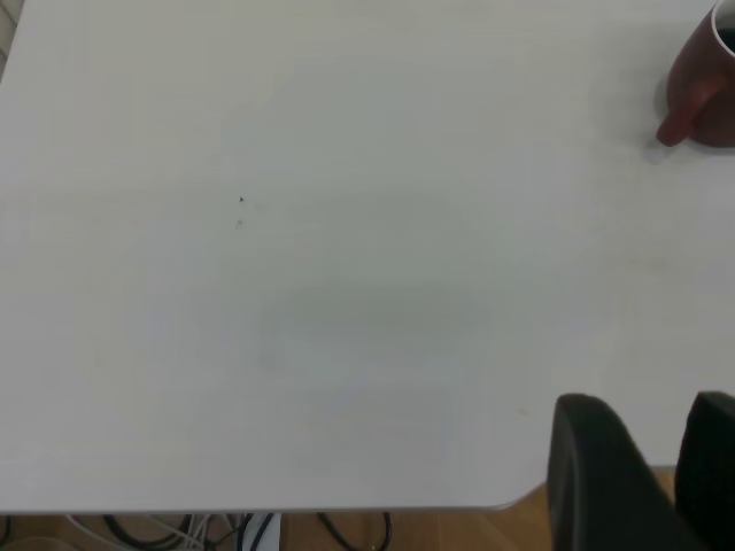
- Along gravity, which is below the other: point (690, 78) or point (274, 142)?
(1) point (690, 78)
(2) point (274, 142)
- (2) point (274, 142)
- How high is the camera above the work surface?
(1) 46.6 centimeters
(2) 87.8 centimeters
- (1) 46.6 centimeters
